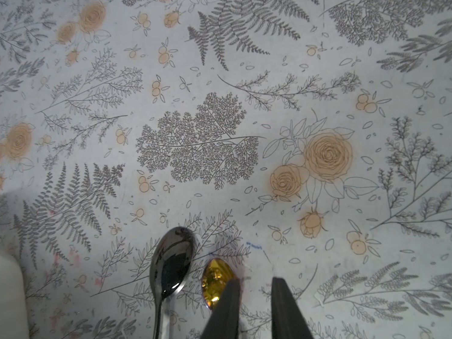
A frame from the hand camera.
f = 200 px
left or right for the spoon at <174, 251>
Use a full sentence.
To bring the tool in line with the spoon at <174, 251>, nudge it left.
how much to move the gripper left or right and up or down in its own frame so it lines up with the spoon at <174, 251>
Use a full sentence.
To line the gripper up with the spoon at <174, 251> in its own frame, it should move 71 mm left and 47 mm down.
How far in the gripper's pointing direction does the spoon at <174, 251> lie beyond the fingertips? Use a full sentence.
Depth-wise, along the approach, the spoon at <174, 251> lies in front of the fingers by 67 mm.
